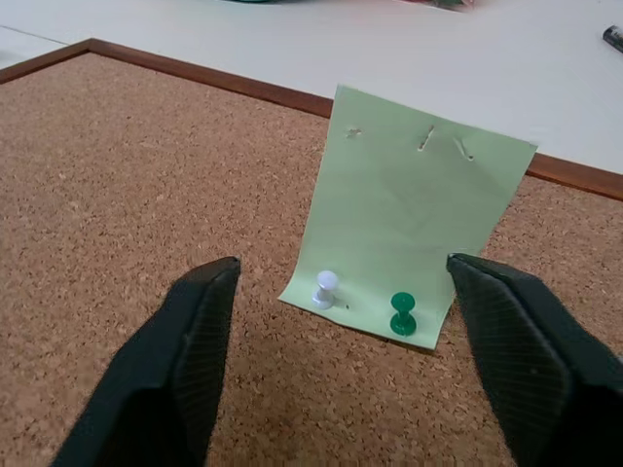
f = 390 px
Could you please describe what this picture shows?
Two dark gripper fingers reach over a wood-framed corkboard, where a pale green note is held by a white pushpin and a green pushpin.
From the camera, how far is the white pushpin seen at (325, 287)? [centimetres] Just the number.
11.7
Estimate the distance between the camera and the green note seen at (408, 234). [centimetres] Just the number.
11.4
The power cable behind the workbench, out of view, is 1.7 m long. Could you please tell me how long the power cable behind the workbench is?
It is 1.7 m long.
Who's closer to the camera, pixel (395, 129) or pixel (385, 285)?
pixel (395, 129)
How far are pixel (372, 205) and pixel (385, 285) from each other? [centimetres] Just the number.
2.9
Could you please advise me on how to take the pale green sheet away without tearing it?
Pull out whatever is fastening it first, then lift the sheet gently by its edge.
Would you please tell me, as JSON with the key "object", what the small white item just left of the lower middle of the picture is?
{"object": "white pushpin"}
